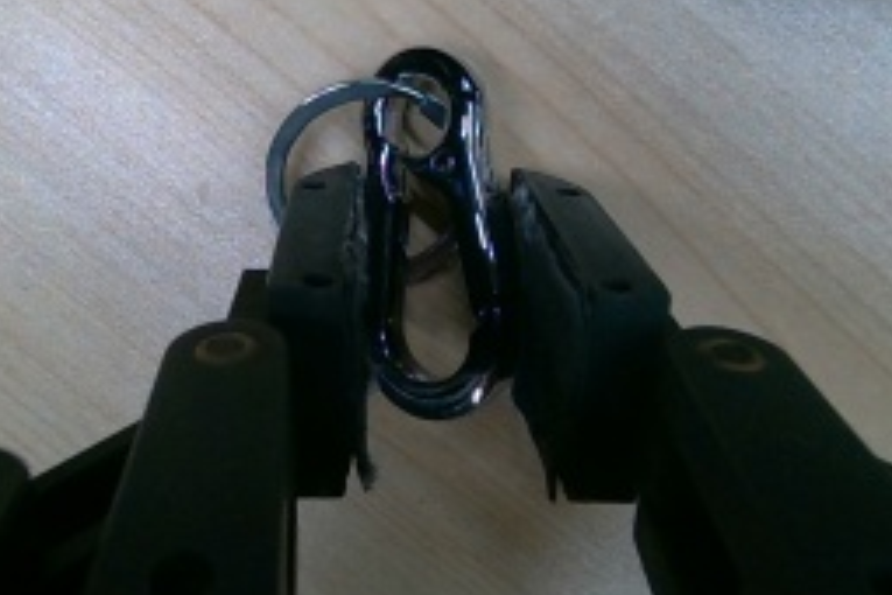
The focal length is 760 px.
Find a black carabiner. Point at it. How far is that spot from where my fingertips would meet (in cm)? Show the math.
Where the fingertips would meet: at (432, 264), depth ≈ 11.2 cm
Black carabiner: at (452, 169), depth ≈ 9.1 cm
Forward = object depth − fingertip depth = 9.1 − 11.2 = -2.1 cm
Right of the fingertips ≈ 0.1 cm
Down from the fingertips ≈ -1.3 cm
Total distance = √(forward² + right² + down²) = √((-2.1)² + 0.1² + (-1.3)²) = 2.5 cm
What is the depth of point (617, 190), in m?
0.107
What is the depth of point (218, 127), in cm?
11.2
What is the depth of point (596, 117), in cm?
10.6
